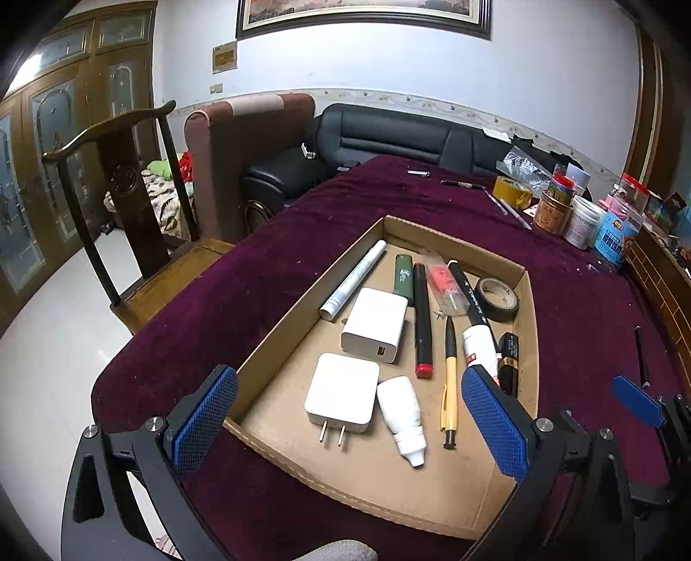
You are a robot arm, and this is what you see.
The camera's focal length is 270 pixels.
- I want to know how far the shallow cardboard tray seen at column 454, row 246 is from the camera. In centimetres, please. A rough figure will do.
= 31
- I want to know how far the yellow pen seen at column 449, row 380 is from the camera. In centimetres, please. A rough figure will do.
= 20
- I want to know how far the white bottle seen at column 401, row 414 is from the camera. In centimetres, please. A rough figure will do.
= 16
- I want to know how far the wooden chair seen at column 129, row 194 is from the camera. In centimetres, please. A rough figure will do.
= 52
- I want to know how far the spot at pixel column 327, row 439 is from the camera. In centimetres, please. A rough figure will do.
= 16
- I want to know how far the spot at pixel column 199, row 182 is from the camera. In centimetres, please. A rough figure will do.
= 110
